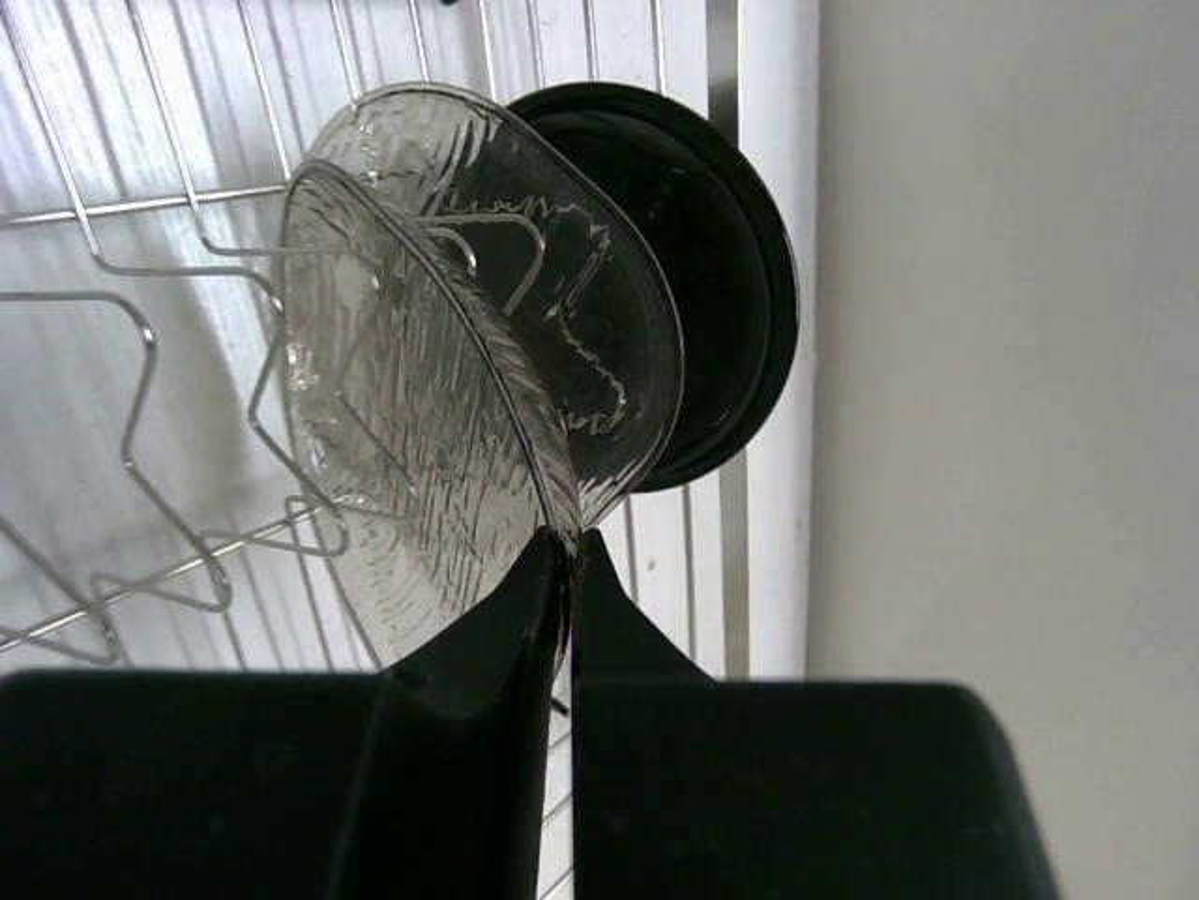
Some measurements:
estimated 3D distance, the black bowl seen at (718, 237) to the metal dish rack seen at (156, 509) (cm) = 21.2
